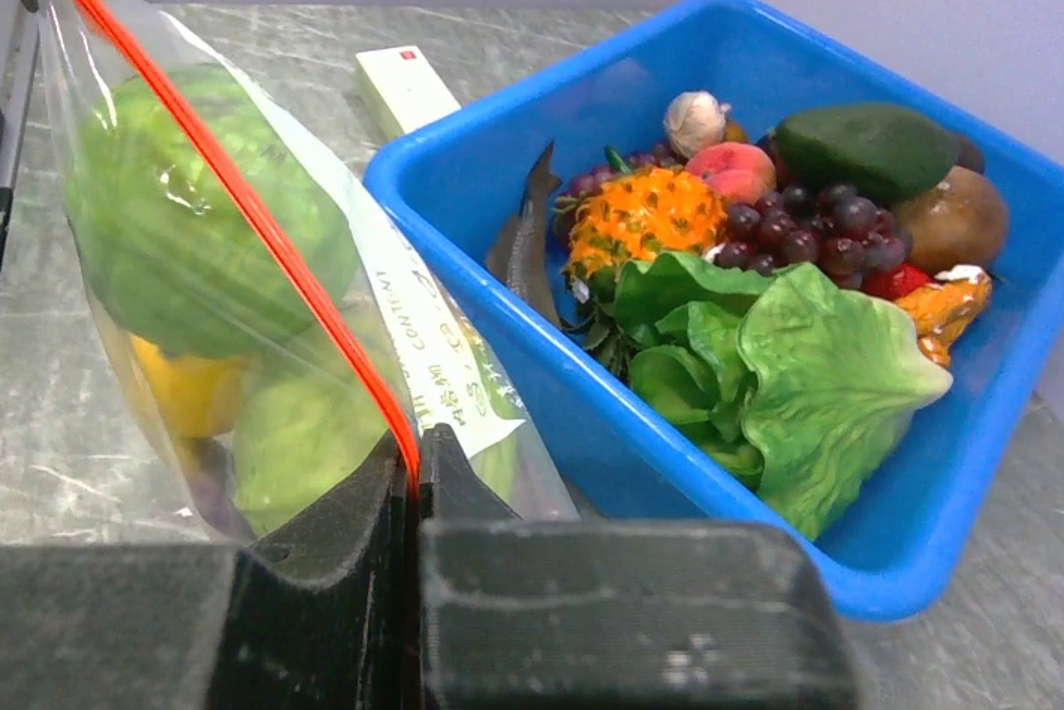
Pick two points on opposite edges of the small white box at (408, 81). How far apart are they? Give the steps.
True size ≈ 6.4 cm
Edges: (365, 103), (433, 69)
Size in the image = √((433 − 365)² + (103 − 69)²) = 76 px
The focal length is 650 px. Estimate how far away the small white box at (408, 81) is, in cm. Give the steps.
Depth = focal length × true size ÷ size in the image = 650 × 6.4 ÷ 76 = 54.7 cm
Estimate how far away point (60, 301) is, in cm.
40.1
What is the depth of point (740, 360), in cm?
27.3
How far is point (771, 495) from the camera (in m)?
0.262
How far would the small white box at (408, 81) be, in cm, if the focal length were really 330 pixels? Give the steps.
Depth = focal length × true size ÷ size in the image = 330 × 6.4 ÷ 76 = 27.8 cm
